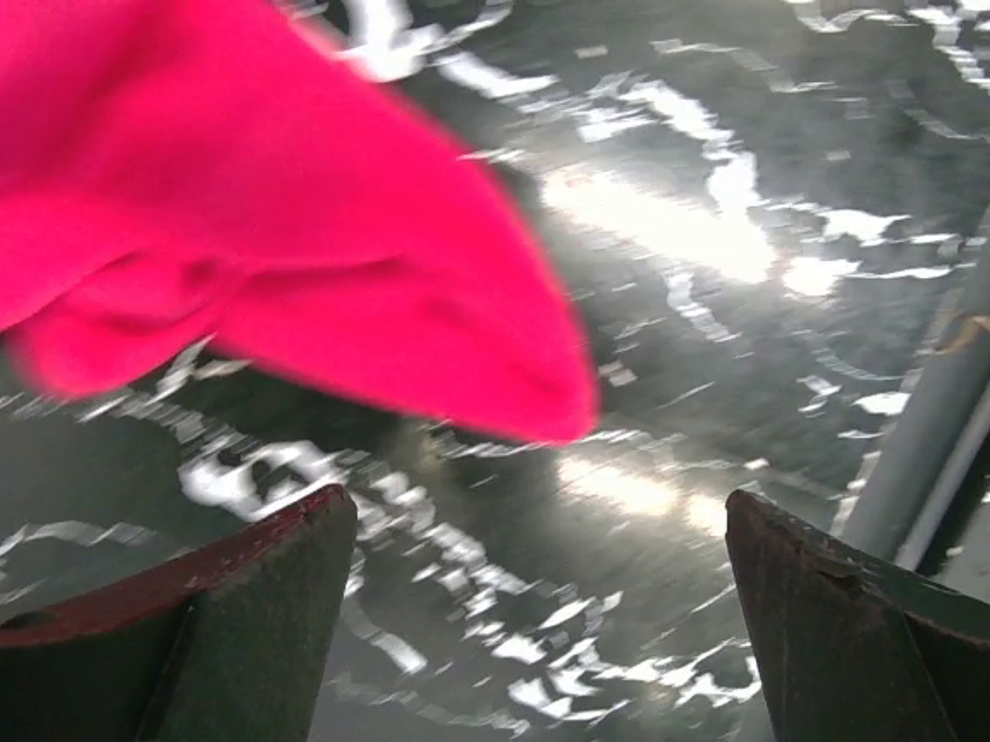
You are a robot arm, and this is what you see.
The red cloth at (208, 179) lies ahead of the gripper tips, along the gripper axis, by 6.0 centimeters.
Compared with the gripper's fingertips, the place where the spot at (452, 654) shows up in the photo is lower.
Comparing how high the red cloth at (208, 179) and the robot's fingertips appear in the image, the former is higher.
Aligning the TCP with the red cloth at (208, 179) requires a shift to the left.
